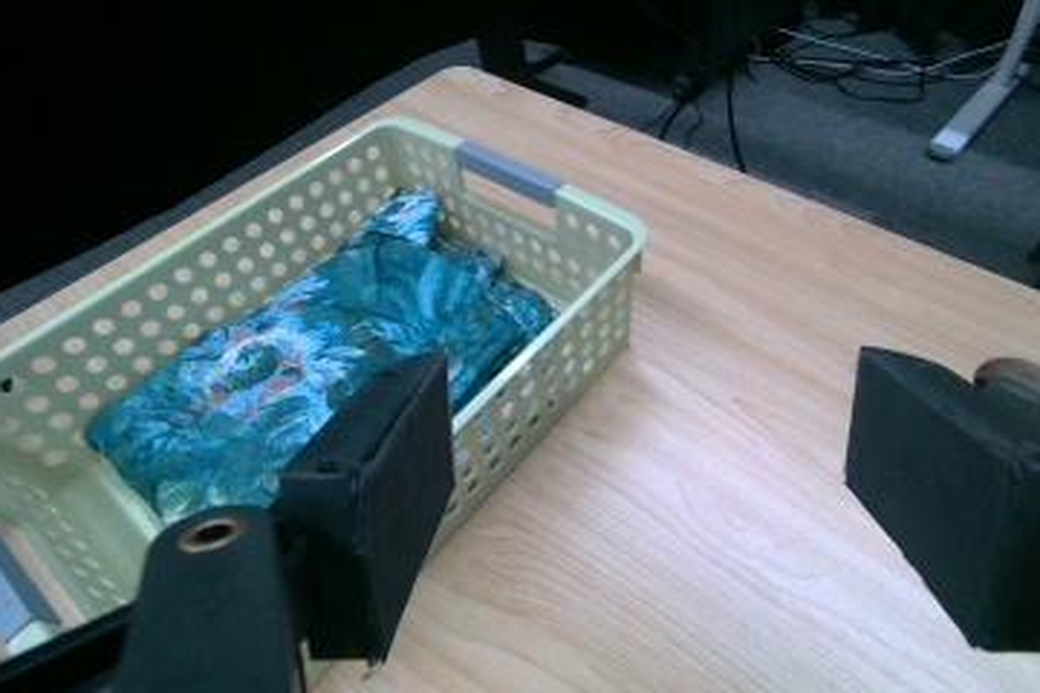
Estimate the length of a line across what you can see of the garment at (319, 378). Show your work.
Physical span: about 22.7 cm
Edge pixels: (150, 503), (490, 254)
Span in pixels = sqrt((490 - 150)^2 + (503 - 254)^2) = 421 px
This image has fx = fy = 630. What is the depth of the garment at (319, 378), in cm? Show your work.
Distance from the camera = focal length * physical span / span in pixels = 630 * 22.7 / 421 = 34.0 cm
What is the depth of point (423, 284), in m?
0.363
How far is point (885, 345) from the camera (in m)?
0.371
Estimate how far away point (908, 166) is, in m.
1.522
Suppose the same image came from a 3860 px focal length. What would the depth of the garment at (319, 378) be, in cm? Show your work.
Distance from the camera = focal length * physical span / span in pixels = 3860 * 22.7 / 421 = 208.1 cm
